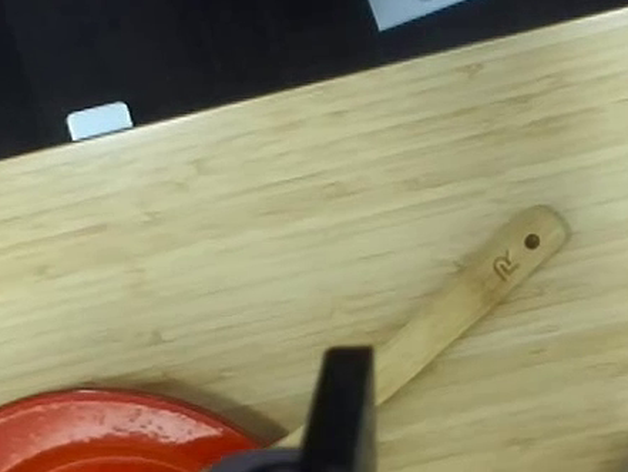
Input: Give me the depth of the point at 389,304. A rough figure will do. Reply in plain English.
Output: Maybe 53 cm.
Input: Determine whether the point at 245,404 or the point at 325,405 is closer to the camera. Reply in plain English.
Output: The nearer one is the point at 325,405.
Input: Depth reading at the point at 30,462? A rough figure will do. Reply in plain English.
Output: I'd say 57 cm.
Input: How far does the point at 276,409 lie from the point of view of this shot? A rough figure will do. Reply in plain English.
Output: Looks like 56 cm.
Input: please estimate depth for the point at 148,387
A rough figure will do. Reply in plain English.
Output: Looks like 56 cm.
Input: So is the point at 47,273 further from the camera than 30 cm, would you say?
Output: yes
